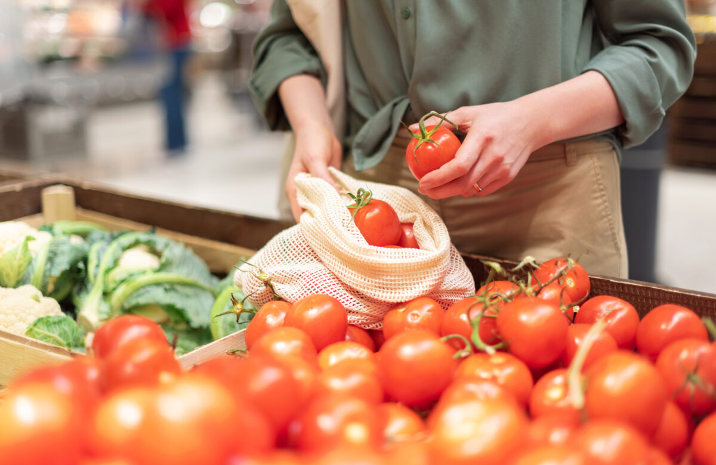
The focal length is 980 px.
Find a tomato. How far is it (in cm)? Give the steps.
Position in the image: (338, 424)
Edge pixels: (296, 426), (379, 421)
Size in pixels = √((379 − 296)² + (426 − 421)²) = 83 px
Physical size ≈ 6.9 cm
Depth = focal length × physical size / size in pixels = 980 × 6.9 / 83 = 81.5 cm
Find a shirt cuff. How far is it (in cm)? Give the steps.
Position in the image: (631, 92)
Edge pixels: (613, 46), (648, 137)
Size in pixels = √((648 − 613)² + (137 − 46)²) = 97 px
Physical size ≈ 11.9 cm
Depth = focal length × physical size / size in pixels = 980 × 11.9 / 97 = 120.2 cm
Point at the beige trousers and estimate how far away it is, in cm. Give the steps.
Position in the image: (534, 208)
Edge pixels: (343, 168), (620, 219)
Size in pixels = √((620 − 343)² + (219 − 168)²) = 282 px
Physical size ≈ 37.0 cm
Depth = focal length × physical size / size in pixels = 980 × 37.0 / 282 = 128.6 cm
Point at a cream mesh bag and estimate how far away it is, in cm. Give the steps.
Position in the image: (352, 256)
Edge pixels: (260, 250), (464, 262)
Size in pixels = √((464 − 260)² + (262 − 250)²) = 204 px
Physical size ≈ 23.4 cm
Depth = focal length × physical size / size in pixels = 980 × 23.4 / 204 = 112.4 cm
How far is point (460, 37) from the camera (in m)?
1.22
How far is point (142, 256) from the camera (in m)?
1.40
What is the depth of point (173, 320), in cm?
133.5
